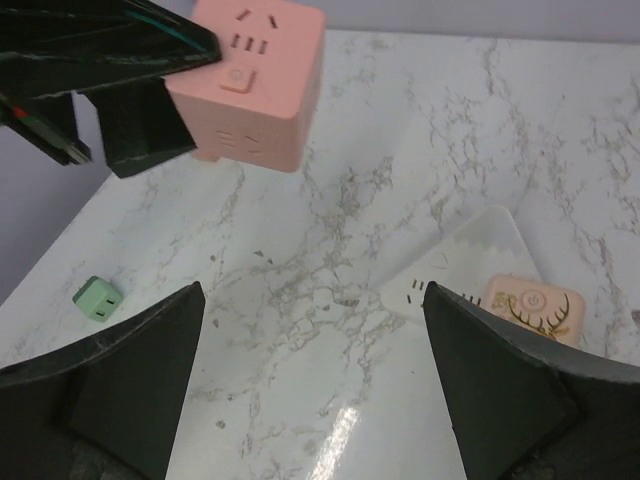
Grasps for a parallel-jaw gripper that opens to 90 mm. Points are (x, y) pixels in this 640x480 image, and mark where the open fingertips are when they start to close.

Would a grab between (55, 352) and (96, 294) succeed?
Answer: No

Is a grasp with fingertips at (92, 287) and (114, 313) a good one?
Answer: Yes

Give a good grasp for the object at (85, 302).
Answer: [[79, 331], [123, 269]]

